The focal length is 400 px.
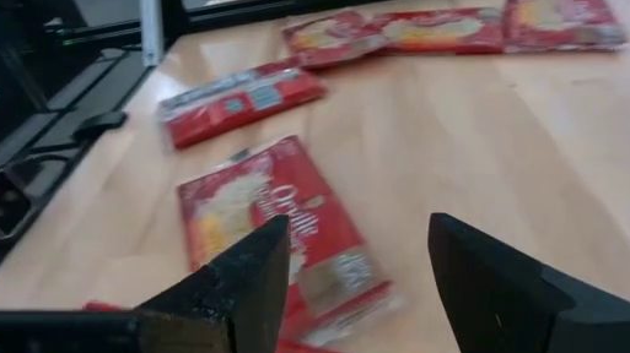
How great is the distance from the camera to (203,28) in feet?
2.03

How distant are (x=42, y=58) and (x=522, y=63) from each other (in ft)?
2.37

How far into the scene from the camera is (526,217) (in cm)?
23.8

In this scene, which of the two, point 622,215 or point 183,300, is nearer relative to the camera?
point 183,300

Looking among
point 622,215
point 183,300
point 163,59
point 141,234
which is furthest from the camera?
point 163,59

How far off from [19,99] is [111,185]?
8.293 ft

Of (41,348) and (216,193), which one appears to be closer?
(41,348)

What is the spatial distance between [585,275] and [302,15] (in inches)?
20.20

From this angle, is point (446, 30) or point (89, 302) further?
point (446, 30)

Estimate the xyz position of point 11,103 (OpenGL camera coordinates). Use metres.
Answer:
(-1.731, 0.417, -2.247)

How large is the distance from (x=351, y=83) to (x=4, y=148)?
2505 millimetres

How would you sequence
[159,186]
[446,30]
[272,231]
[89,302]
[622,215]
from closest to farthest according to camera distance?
[272,231], [622,215], [89,302], [159,186], [446,30]

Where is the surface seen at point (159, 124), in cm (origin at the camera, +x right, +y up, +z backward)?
(-16.3, 5.5, -41.4)

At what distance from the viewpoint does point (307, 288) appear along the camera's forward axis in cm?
21.4

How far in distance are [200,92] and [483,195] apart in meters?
0.30

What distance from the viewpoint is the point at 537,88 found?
338mm

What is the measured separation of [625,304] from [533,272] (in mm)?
13

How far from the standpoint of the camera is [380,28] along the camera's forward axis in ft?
1.53

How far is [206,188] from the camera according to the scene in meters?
0.30

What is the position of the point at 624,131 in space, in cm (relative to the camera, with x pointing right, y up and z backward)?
(22.3, 3.2, -27.9)

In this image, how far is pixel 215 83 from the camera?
427 millimetres

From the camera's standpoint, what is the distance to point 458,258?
0.09m

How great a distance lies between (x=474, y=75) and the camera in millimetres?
375
